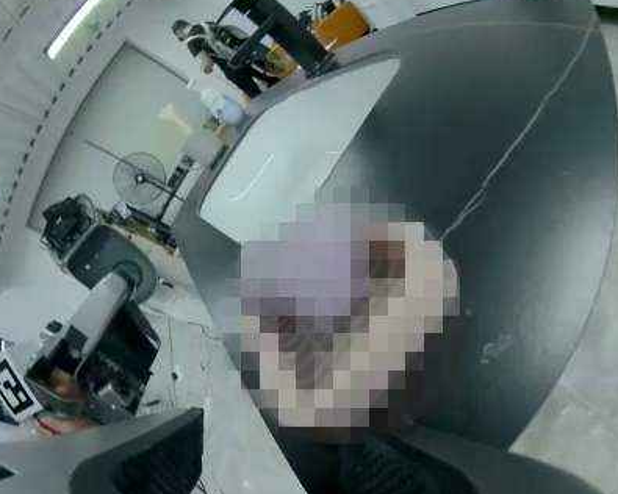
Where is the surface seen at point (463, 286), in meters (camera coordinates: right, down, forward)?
(0.075, 0.016, 0.106)

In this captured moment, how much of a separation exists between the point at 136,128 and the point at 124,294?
4.658 meters

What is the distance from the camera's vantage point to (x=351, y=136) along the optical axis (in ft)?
0.792

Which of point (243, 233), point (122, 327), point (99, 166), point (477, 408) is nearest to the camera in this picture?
point (477, 408)

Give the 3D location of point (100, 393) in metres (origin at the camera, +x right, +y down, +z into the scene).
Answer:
(-0.210, 0.138, 0.153)

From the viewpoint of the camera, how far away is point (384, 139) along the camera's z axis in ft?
0.661

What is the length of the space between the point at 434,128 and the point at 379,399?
7.36 inches

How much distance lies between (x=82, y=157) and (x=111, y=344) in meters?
4.788

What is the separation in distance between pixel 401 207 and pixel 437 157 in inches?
1.76

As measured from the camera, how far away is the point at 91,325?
5.27 inches

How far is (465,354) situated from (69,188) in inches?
200.93

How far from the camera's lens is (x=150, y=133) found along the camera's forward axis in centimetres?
348.5

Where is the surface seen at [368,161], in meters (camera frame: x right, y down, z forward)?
(0.050, -0.072, 0.200)

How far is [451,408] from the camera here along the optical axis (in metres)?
0.080

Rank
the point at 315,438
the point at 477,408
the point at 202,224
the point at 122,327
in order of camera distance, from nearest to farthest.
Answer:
1. the point at 477,408
2. the point at 315,438
3. the point at 122,327
4. the point at 202,224

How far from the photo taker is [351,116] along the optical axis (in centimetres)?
26.3

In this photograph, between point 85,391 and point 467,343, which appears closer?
point 467,343

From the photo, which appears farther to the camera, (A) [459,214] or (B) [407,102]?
(B) [407,102]

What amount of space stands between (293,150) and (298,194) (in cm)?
10.2

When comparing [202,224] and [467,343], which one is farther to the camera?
[202,224]

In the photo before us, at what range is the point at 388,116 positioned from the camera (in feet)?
0.700

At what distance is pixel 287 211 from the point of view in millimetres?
252

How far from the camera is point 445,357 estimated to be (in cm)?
9.5
